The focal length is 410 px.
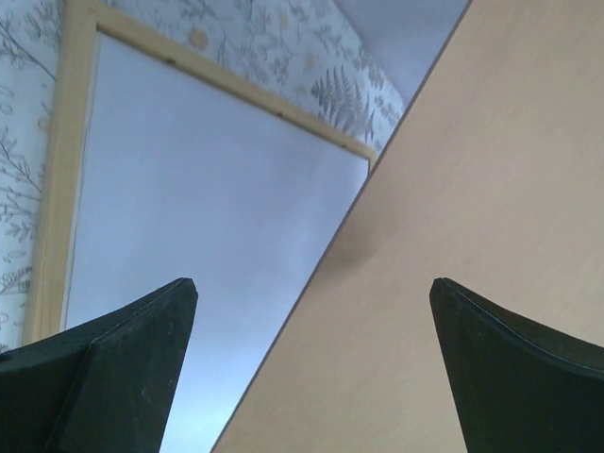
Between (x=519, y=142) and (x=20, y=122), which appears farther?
(x=20, y=122)

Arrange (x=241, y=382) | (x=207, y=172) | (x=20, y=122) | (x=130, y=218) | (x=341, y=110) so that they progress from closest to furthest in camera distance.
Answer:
(x=20, y=122) → (x=130, y=218) → (x=207, y=172) → (x=241, y=382) → (x=341, y=110)

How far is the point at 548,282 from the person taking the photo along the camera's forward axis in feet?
0.717

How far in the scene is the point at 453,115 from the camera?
0.156 m

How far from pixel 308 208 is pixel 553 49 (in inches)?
13.72

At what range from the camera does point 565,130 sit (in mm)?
179

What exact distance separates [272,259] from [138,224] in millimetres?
157

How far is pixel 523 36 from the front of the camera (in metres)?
0.153

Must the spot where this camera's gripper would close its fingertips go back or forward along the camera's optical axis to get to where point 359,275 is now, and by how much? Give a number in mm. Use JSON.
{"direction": "forward", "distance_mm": 21}

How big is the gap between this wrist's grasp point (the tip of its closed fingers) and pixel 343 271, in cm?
2.2

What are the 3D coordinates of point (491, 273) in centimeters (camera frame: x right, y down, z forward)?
(9.5, 2.3, 19.8)

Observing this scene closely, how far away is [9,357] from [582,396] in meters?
0.101

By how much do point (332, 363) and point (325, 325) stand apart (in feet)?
0.074

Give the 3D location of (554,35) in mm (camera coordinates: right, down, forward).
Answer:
(102, -77, 158)

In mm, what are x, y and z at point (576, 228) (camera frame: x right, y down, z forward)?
(146, 1, 208)

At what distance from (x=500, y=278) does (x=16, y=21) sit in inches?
12.93

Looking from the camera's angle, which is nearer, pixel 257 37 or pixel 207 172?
pixel 207 172

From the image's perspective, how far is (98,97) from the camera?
30.3cm

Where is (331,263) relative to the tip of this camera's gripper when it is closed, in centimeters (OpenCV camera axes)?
(0.7, -0.5, 1.5)

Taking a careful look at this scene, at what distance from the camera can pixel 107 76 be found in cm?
30.8

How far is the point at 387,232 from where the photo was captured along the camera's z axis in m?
0.167

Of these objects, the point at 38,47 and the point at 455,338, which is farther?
the point at 38,47

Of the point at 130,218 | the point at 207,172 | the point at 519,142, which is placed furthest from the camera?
the point at 207,172

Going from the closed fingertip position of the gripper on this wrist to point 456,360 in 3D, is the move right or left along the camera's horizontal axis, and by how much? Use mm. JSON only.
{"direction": "right", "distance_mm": 42}

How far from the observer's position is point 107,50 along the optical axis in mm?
307

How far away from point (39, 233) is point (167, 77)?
0.527 ft

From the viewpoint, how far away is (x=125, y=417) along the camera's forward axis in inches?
3.73
